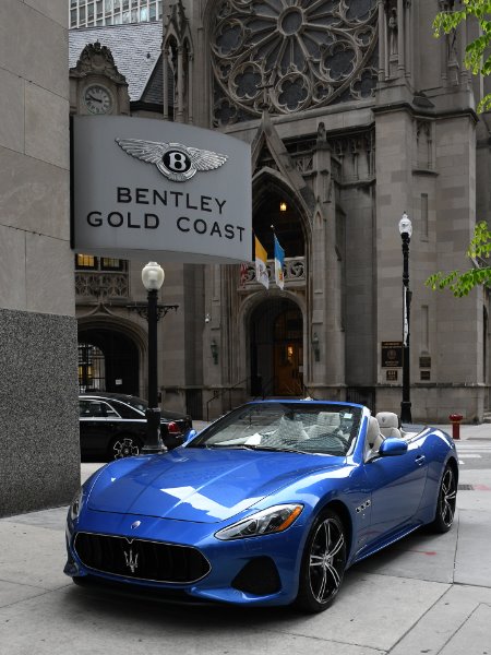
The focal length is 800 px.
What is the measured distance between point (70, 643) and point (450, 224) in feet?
89.8

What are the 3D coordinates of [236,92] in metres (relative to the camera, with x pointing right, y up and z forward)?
(-0.42, 10.62, 36.03)

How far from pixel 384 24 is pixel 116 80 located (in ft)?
41.7

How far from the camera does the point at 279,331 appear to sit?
117ft

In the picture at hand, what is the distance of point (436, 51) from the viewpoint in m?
30.1

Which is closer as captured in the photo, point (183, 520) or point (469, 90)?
point (183, 520)

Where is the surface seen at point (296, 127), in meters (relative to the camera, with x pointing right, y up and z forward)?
(2.15, 8.50, 33.88)

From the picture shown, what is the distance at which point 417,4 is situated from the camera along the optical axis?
3016cm

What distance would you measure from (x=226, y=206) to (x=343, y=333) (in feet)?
66.5

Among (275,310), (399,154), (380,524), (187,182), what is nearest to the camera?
(380,524)

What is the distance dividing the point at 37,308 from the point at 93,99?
29.1 meters

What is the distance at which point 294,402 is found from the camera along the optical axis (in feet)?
23.1

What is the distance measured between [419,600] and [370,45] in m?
30.9

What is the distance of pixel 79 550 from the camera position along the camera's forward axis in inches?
201

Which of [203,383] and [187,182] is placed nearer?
[187,182]

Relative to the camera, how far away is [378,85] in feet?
98.3

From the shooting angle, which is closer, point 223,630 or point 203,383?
point 223,630

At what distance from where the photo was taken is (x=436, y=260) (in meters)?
30.0

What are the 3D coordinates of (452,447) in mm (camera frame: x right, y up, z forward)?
(2150, -1243, 8297)

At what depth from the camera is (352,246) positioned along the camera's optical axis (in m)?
31.8

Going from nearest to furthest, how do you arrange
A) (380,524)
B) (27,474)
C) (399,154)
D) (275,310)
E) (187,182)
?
(380,524) → (27,474) → (187,182) → (399,154) → (275,310)

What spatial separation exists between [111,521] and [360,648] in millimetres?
1683

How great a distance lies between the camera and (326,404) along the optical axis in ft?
22.5
